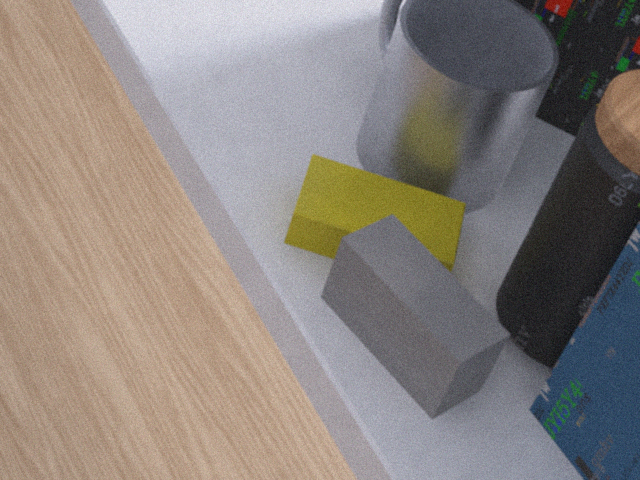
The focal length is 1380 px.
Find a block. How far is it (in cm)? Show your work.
Location: (413, 315)
Edges: (340, 242), (481, 387)
Span in the image = sqrt((481 - 340)^2 + (387 - 242)^2) = 202 px
Real span: about 9.3 cm
Distance from the camera = focal length * real span / span in the image = 1380 * 9.3 / 202 = 63.5 cm
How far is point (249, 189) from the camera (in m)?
0.689
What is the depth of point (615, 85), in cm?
57.8
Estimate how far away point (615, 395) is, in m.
0.581
